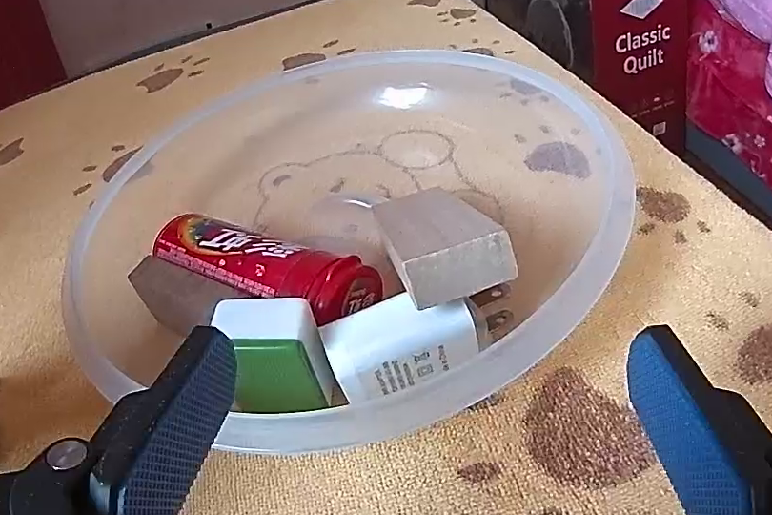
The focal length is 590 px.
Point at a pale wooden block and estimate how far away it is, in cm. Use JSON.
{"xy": [450, 252], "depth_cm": 15.3}
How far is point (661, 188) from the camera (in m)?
0.24
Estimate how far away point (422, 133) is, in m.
0.30
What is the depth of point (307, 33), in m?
0.47
